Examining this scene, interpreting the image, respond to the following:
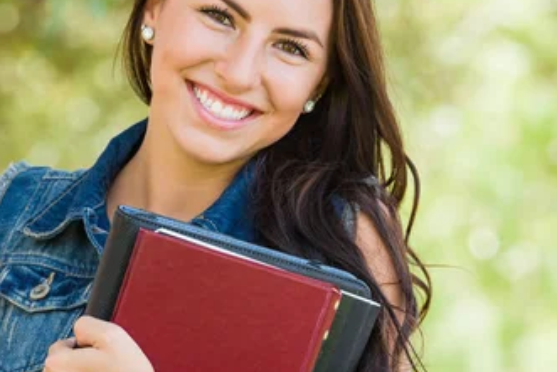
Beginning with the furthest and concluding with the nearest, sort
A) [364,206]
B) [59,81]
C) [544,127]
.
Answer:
[544,127]
[59,81]
[364,206]

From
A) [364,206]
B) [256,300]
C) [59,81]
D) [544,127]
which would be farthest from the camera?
[544,127]

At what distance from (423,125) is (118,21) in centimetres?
205

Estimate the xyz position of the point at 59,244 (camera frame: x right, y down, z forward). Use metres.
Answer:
(-0.35, 0.10, 2.37)

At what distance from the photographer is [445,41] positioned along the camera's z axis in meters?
8.37

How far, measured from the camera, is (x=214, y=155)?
7.47ft

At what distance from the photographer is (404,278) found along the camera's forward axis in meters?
2.20

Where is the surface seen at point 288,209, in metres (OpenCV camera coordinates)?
(0.02, 0.04, 2.27)

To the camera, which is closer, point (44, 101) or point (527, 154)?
point (44, 101)

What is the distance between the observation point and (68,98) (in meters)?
8.92

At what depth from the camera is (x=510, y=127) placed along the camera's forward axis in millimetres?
12716

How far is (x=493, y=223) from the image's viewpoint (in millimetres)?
13062

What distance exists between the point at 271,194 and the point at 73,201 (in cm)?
34

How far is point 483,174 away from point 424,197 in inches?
60.6

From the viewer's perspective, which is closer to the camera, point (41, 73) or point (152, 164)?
point (152, 164)

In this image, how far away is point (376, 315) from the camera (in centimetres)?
191

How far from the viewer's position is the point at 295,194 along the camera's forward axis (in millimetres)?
2276

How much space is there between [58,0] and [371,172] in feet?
6.95

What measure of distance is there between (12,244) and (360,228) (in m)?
0.58

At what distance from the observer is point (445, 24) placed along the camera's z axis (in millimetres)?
8152

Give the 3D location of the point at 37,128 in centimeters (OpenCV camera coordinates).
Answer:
(-147, -35, 893)

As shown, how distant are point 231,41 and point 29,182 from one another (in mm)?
504

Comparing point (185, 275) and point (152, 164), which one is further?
point (152, 164)
